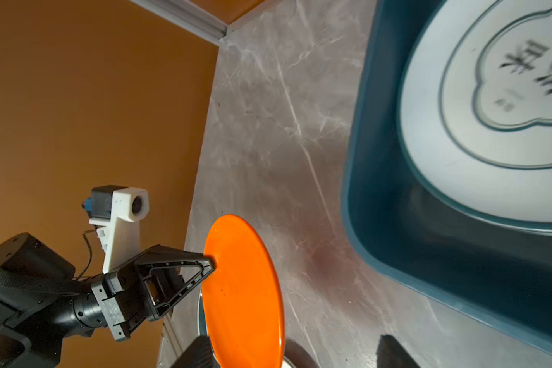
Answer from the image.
Quick question: up or down in the image to get the gripper away from the top plate at (538, 90)?
Options: down | up
down
Based on this photo, does the end effector appear left of the top plate at (538, 90)?
Options: No | Yes
Yes
